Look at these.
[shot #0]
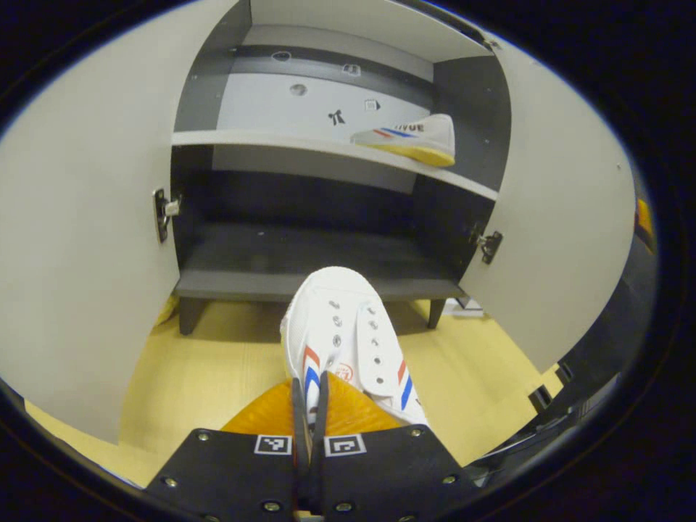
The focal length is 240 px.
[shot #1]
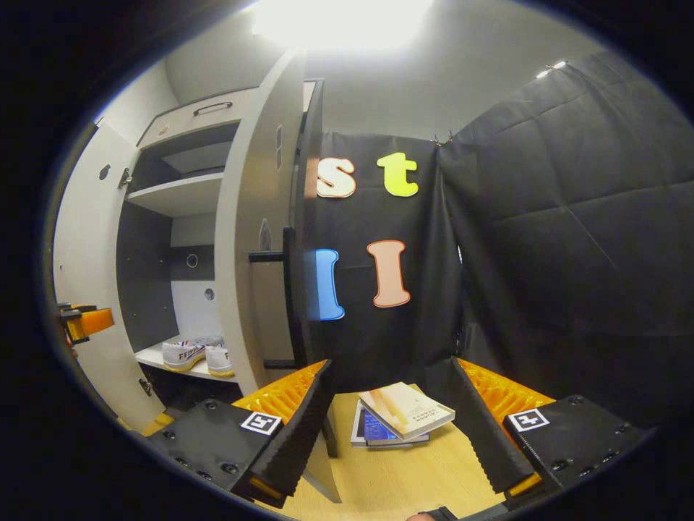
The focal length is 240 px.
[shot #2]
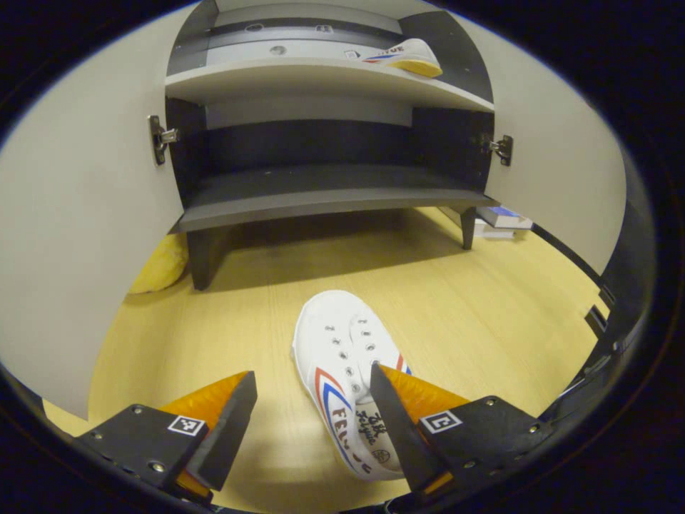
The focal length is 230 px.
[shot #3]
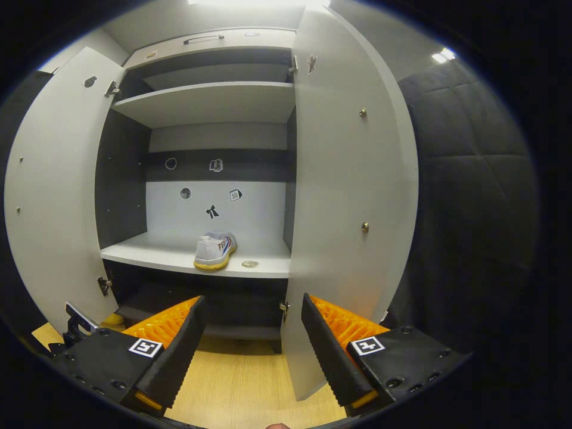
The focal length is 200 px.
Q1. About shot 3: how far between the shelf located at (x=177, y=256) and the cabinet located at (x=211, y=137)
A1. Around 17.1 inches

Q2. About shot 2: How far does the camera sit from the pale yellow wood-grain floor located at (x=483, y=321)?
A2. Around 11.2 inches

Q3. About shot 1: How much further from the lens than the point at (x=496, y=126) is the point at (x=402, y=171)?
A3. Around 18.6 inches

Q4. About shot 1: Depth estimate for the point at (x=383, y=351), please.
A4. Around 39.1 inches

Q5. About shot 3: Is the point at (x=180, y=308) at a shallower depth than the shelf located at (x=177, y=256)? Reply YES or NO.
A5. YES

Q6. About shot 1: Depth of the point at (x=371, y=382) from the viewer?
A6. Around 38.6 inches

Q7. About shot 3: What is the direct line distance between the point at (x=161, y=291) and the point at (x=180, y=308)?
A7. Around 19.2 inches

